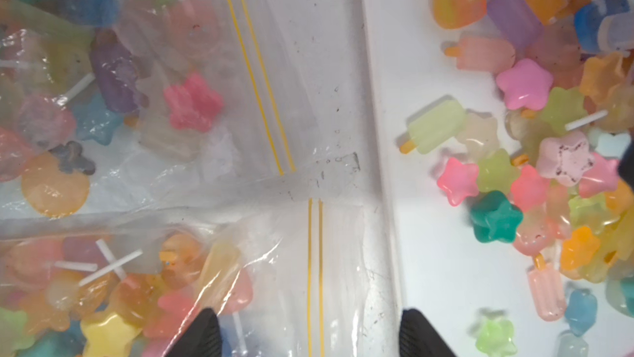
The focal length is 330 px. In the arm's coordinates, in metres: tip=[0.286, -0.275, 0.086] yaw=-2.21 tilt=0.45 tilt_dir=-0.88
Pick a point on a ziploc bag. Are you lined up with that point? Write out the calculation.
Ziploc bag: at (74, 67)
Going straight down, the gripper lands at: (300, 248)
Offset right in the picture ≈ -0.094 m
Offset up in the picture ≈ 0.078 m
Picture right, in the arm's axes = (cos(yaw), sin(yaw)) = (cos(-2.21), sin(-2.21)) = (-0.597, -0.803)
Picture up, in the arm's axes = (-sin(yaw), cos(yaw)) = (0.803, -0.597)
Move = offset right * picture right + offset up * picture up = -0.094 * (-0.597, -0.803) + 0.078 * (0.803, -0.597) = (0.119, 0.029) m
Goal = tip + move = (0.286, -0.275) + (0.119, 0.029) = (0.405, -0.246) m
Length of the move = sqrt(0.119^2 + 0.029^2) = 0.122 m
Lined up (within 0.02 m)? 0.122 >= 0.02, so no
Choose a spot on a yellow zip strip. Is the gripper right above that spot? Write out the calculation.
Yellow zip strip: at (232, 17)
Going straight down, the gripper lands at: (300, 248)
Offset right in the picture ≈ -0.030 m
Offset up in the picture ≈ 0.101 m
Picture right, in the arm's axes = (cos(yaw), sin(yaw)) = (cos(-2.21), sin(-2.21)) = (-0.597, -0.803)
Picture up, in the arm's axes = (-sin(yaw), cos(yaw)) = (0.803, -0.597)
Move = offset right * picture right + offset up * picture up = -0.030 * (-0.597, -0.803) + 0.101 * (0.803, -0.597) = (0.099, -0.036) m
Goal = tip + move = (0.286, -0.275) + (0.099, -0.036) = (0.385, -0.311) m
Length of the move = sqrt(0.099^2 + (-0.036)^2) = 0.105 m
Lined up (within 0.02 m)? 0.105 >= 0.02, so no
